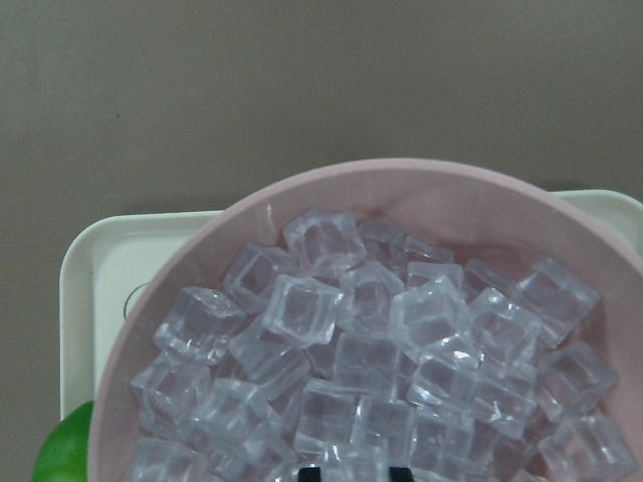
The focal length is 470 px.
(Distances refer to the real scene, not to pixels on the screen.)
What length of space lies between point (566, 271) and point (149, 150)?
21.9 cm

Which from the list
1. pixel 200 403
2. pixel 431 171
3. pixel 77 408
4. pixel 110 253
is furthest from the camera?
pixel 110 253

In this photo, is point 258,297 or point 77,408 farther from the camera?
point 77,408

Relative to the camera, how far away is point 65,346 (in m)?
0.252

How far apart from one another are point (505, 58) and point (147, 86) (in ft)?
0.648

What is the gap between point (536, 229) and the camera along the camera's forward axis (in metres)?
0.162

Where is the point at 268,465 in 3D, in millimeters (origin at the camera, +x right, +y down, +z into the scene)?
(-20, 83, 174)

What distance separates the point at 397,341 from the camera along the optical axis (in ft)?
0.569

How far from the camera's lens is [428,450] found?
175mm

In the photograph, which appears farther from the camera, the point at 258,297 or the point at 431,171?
the point at 258,297

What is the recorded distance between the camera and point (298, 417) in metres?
0.177

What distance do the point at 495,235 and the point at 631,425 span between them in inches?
3.32

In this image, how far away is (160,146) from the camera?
0.866 feet

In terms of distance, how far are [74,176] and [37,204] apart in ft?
0.091

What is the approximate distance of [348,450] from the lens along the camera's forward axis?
0.175 m

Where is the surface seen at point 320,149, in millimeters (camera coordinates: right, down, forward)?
(-1, -52, 254)

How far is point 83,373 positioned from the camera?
25.8 centimetres

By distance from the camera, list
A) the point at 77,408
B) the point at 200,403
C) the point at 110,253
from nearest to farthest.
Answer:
1. the point at 200,403
2. the point at 77,408
3. the point at 110,253

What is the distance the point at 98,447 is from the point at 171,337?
4.1cm

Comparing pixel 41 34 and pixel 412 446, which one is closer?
pixel 412 446

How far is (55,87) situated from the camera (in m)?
0.272

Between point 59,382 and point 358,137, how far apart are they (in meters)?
0.217

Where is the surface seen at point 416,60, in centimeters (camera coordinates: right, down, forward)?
(5.1, -9.8, 25.1)
